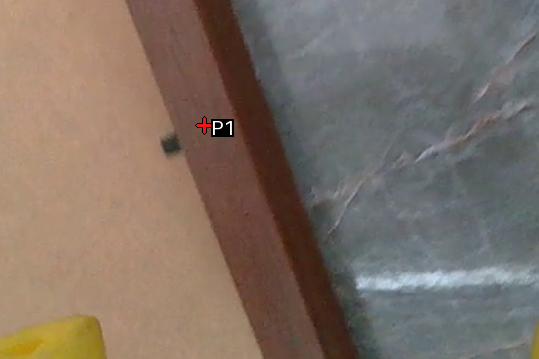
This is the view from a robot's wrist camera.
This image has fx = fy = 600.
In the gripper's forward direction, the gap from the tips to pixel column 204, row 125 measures 0.043 meters.
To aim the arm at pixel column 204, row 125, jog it 0.024 meters to the left and 0.017 meters up.
